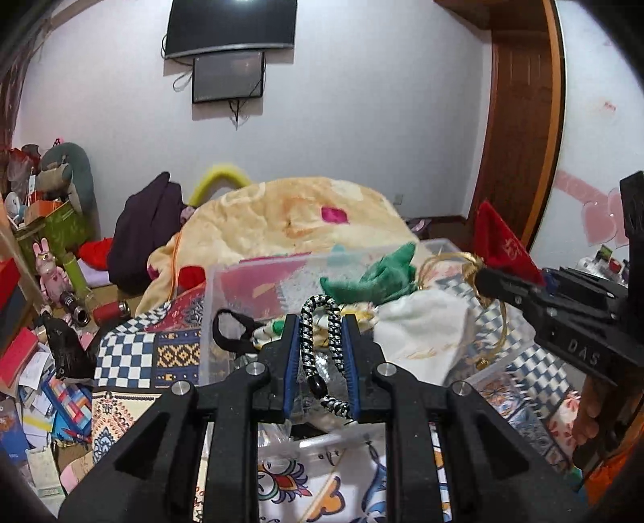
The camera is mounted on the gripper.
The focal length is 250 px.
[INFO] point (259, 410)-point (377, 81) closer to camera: point (259, 410)
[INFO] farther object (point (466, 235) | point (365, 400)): point (466, 235)
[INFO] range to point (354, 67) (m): 1.21
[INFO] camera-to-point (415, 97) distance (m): 1.42
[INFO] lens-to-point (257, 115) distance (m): 1.23
